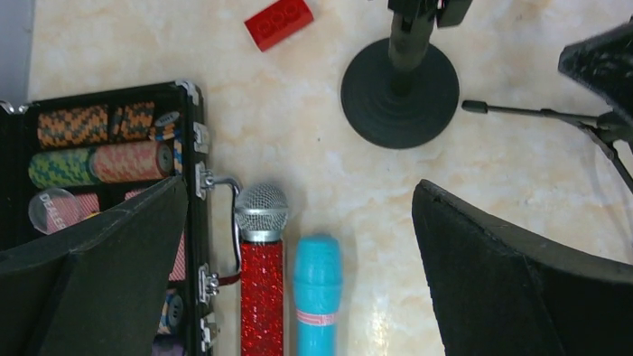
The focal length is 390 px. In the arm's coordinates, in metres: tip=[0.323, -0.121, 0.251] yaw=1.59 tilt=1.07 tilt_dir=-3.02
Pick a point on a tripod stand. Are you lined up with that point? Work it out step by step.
Tripod stand: pixel (611, 130)
Where the gripper would land if it went straight down: (340, 206)
Offset right in the image ≈ 0.218 m
Offset up in the image ≈ 0.057 m
Image right, in the arm's axes = (cos(yaw), sin(yaw)) = (cos(1.59), sin(1.59)) = (-0.019, 1.000)
Image up, in the arm's axes = (-sin(yaw), cos(yaw)) = (-1.000, -0.019)
Move = offset right × image right + offset up × image up = 0.218 × (-0.019, 1.000) + 0.057 × (-1.000, -0.019) = (-0.061, 0.217) m
Goal = tip + move = (0.323, -0.121) + (-0.061, 0.217) = (0.262, 0.096) m
Length of the move = √((-0.061)² + 0.217²) = 0.225 m
Lined up (within 0.02 m)? 0.225 ≥ 0.02, so no
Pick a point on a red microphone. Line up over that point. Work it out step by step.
Red microphone: pixel (261, 201)
Where the gripper would land if it went straight down: (340, 206)
Offset right in the image ≈ -0.066 m
Offset up in the image ≈ 0.002 m
Image right, in the arm's axes = (cos(yaw), sin(yaw)) = (cos(1.59), sin(1.59)) = (-0.019, 1.000)
Image up, in the arm's axes = (-sin(yaw), cos(yaw)) = (-1.000, -0.019)
Move = offset right × image right + offset up × image up = -0.066 × (-0.019, 1.000) + 0.002 × (-1.000, -0.019) = (-0.001, -0.066) m
Goal = tip + move = (0.323, -0.121) + (-0.001, -0.066) = (0.322, -0.187) m
Length of the move = √((-0.001)² + (-0.066)²) = 0.066 m
Already lined up (within 0.02 m)? 0.066 ≥ 0.02, so no
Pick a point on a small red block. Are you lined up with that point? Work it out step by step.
Small red block: pixel (284, 17)
Where the gripper would land if it went straight down: (340, 206)
Offset right in the image ≈ -0.051 m
Offset up in the image ≈ 0.188 m
Image right, in the arm's axes = (cos(yaw), sin(yaw)) = (cos(1.59), sin(1.59)) = (-0.019, 1.000)
Image up, in the arm's axes = (-sin(yaw), cos(yaw)) = (-1.000, -0.019)
Move = offset right × image right + offset up × image up = -0.051 × (-0.019, 1.000) + 0.188 × (-1.000, -0.019) = (-0.187, -0.055) m
Goal = tip + move = (0.323, -0.121) + (-0.187, -0.055) = (0.136, -0.176) m
Length of the move = √((-0.187)² + (-0.055)²) = 0.195 m
Lined up (within 0.02 m)? 0.195 ≥ 0.02, so no
